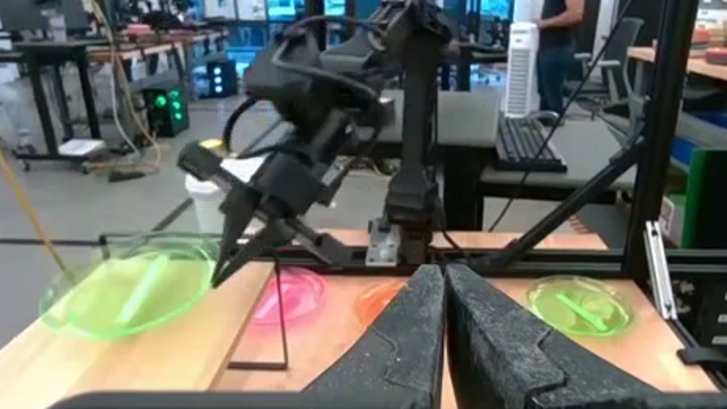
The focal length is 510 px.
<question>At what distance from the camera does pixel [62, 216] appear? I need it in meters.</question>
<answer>Estimated at 3.31 m.</answer>
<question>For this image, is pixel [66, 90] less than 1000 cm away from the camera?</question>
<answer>yep</answer>
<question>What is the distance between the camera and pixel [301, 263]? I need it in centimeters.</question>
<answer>The depth is 87 cm.</answer>
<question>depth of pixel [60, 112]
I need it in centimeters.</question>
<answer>I'd say 430 cm.</answer>
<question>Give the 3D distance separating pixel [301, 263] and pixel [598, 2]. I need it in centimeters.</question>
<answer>Close to 517 cm.</answer>
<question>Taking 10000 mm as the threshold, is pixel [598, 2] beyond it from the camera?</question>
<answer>nope</answer>
